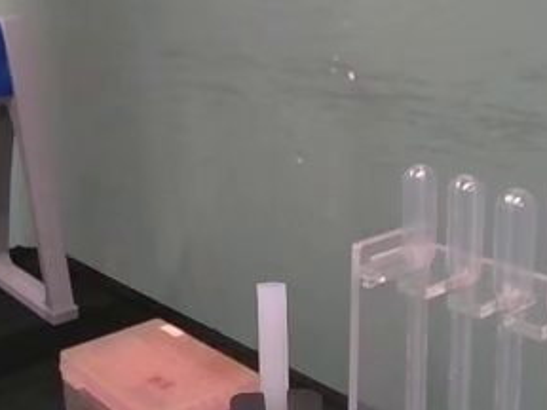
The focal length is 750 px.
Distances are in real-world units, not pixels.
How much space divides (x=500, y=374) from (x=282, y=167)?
686 millimetres

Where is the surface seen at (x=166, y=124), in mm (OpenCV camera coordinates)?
(-163, -123, 1123)

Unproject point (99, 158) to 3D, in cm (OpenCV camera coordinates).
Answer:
(-30.5, -8.2, 129.3)

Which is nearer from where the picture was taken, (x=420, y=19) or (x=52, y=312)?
(x=52, y=312)

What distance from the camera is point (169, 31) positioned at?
106.6 centimetres

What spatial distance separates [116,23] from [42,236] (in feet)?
1.939

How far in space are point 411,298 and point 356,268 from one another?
2.5 cm

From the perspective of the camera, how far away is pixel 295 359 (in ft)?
3.339

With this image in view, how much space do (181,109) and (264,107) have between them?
0.181m

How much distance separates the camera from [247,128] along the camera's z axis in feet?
3.235

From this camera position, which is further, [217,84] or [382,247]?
[217,84]

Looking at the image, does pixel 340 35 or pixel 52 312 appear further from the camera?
pixel 340 35

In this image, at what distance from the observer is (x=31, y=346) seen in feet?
2.075

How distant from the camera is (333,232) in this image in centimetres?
91.4

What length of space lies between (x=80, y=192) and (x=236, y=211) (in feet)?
1.485

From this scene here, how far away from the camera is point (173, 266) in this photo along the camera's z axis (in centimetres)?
119.2

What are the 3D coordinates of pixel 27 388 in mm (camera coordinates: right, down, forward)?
(-187, 139, 567)

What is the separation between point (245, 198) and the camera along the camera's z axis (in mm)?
1021

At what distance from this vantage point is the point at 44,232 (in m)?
0.670

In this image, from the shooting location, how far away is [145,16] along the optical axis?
3.633 ft

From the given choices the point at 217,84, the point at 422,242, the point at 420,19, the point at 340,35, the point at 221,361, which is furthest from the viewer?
the point at 217,84

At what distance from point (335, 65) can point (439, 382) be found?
1.177 ft

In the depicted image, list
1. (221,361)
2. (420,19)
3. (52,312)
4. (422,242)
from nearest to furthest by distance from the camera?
(422,242) < (221,361) < (52,312) < (420,19)
